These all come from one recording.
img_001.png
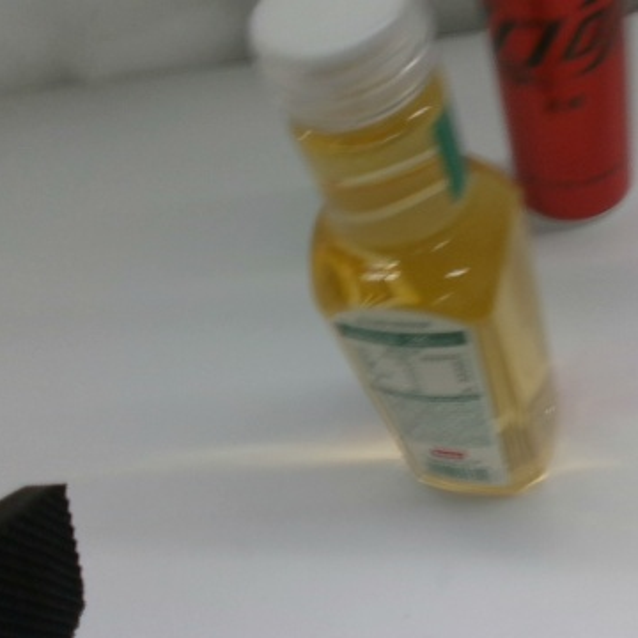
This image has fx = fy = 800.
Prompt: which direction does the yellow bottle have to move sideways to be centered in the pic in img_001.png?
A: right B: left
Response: B

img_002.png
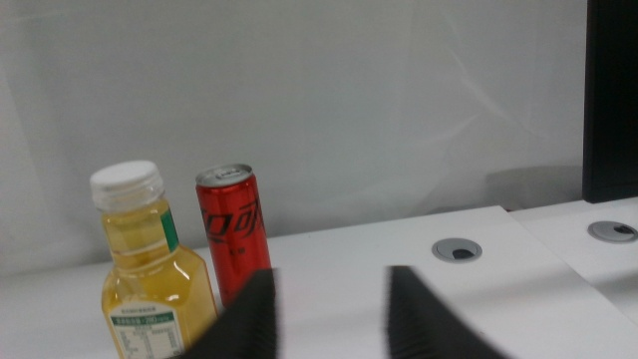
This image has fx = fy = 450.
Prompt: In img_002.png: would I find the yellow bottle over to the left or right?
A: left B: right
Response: A

